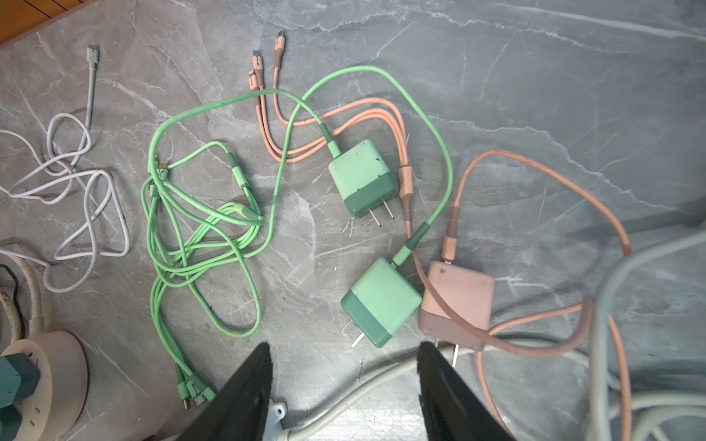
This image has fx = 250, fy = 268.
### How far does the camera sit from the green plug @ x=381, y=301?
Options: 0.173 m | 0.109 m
0.173 m

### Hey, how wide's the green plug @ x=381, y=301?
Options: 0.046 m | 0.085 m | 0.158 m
0.046 m

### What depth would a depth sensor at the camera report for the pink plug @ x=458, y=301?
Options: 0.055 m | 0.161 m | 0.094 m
0.161 m

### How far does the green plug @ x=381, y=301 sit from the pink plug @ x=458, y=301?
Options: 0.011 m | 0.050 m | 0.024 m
0.050 m

